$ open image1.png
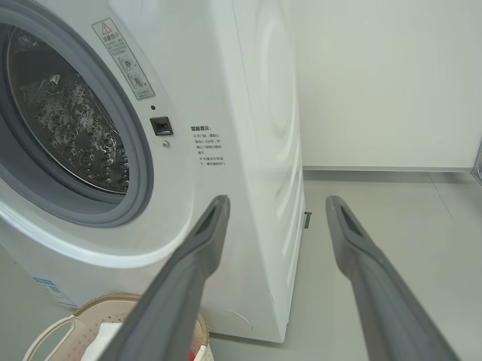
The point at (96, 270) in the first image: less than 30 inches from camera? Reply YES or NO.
YES
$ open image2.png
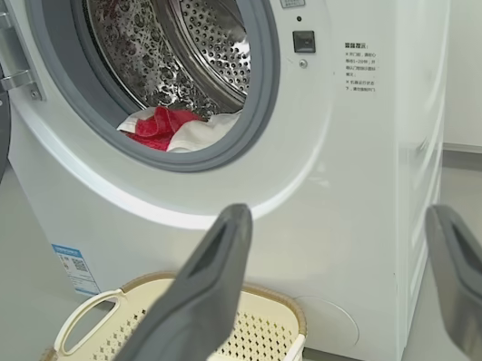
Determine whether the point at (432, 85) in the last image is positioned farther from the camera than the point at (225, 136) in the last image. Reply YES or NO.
YES
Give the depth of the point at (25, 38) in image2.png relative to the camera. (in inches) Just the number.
24.6
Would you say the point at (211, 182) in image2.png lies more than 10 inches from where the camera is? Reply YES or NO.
YES
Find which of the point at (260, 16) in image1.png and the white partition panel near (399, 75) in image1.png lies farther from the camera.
white partition panel near (399, 75) in image1.png
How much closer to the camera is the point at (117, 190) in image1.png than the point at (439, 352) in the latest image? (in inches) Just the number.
5.4
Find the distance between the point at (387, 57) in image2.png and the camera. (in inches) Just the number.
15.5
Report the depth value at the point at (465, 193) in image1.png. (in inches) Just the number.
29.9
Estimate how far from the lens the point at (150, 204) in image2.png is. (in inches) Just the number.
26.1
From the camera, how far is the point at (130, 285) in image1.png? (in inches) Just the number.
19.1
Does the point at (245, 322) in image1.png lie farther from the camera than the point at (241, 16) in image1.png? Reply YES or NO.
YES
